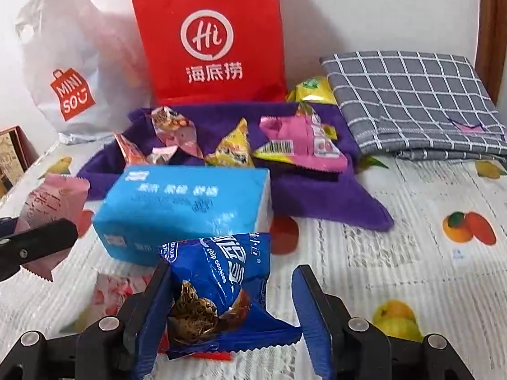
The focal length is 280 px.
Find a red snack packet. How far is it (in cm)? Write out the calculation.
Pixel: (174, 129)
Edges: (171, 145), (186, 118)
Span in the image = sqrt((186 - 171)^2 + (145 - 118)^2) = 31 px
Actual span ≈ 4.4 cm
Depth = focal length * actual span / span in the image = 280 * 4.4 / 31 = 39.7 cm
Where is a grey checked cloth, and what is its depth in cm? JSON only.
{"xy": [410, 105], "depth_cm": 36.5}
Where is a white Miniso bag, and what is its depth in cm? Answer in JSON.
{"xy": [86, 79], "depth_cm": 40.4}
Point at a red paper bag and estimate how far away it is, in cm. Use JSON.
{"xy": [209, 24], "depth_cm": 35.9}
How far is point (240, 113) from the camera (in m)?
0.437
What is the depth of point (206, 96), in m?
0.448
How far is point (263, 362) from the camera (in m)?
0.175
